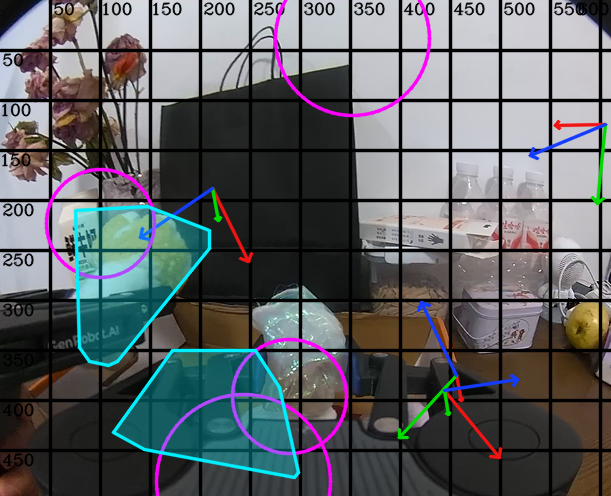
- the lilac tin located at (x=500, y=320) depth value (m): 0.273
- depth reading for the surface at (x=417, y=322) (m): 0.257
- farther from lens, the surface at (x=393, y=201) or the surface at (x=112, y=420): surface at (x=393, y=201)
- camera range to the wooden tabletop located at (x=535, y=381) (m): 0.221
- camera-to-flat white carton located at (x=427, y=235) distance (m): 0.273
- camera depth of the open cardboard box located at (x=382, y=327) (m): 0.270
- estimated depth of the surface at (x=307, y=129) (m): 0.265
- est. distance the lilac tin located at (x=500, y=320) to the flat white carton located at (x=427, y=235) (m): 0.140
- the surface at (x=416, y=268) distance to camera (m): 0.307
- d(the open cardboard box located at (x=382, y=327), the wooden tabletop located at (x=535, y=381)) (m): 0.197
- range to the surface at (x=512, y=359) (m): 0.268
